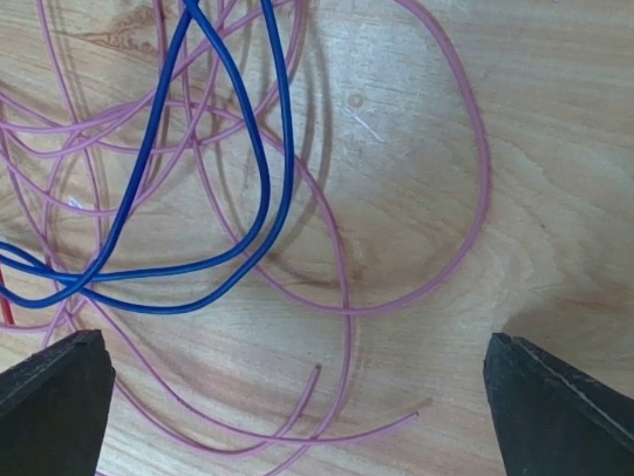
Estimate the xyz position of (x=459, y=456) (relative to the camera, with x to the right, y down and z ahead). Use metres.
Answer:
(0.031, 0.047, 0.161)

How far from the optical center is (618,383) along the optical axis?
14.5 cm

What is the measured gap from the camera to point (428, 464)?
0.165m

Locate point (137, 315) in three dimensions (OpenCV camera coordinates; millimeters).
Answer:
(-44, 19, 183)

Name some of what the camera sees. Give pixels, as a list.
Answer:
- pink cable [263, 450]

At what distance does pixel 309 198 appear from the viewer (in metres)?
0.158

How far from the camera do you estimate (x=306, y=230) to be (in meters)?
0.160

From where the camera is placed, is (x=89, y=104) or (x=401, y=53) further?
(x=89, y=104)

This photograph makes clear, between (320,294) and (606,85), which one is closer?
(606,85)

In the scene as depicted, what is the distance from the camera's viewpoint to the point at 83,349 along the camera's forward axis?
132mm

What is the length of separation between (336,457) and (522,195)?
74 mm

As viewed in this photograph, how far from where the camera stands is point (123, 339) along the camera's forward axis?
7.34 inches

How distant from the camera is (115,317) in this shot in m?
0.186

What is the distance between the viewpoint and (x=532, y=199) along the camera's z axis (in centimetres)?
14.2

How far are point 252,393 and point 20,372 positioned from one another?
0.068 meters

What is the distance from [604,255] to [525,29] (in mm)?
43
